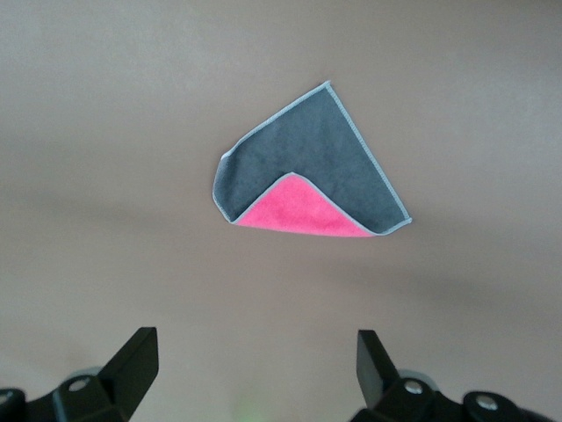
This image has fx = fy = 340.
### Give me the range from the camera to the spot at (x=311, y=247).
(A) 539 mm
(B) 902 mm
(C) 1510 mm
(A) 539 mm

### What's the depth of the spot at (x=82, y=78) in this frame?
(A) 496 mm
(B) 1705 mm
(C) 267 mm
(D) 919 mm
(A) 496 mm

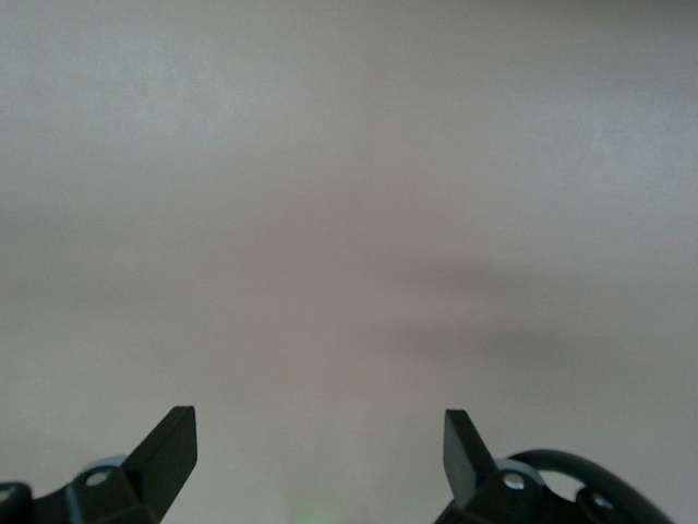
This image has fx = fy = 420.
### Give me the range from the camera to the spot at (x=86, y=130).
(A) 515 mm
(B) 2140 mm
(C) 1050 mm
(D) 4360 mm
(A) 515 mm

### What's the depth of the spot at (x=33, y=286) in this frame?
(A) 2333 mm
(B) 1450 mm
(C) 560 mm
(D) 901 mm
(C) 560 mm

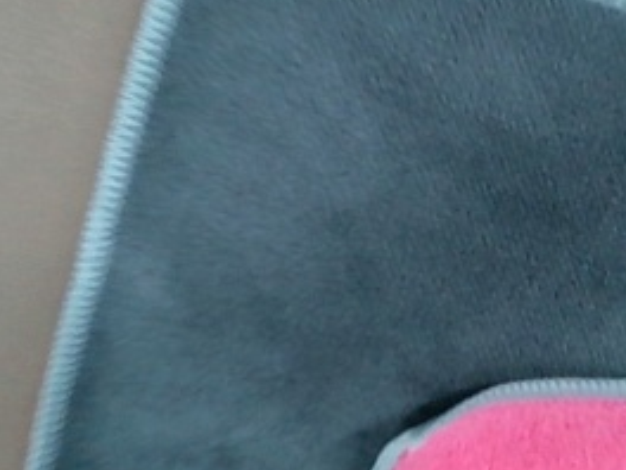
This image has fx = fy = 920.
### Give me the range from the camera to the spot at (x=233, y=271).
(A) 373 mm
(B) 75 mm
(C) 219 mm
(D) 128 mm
(C) 219 mm

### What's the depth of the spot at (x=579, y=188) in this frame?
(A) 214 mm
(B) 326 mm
(A) 214 mm

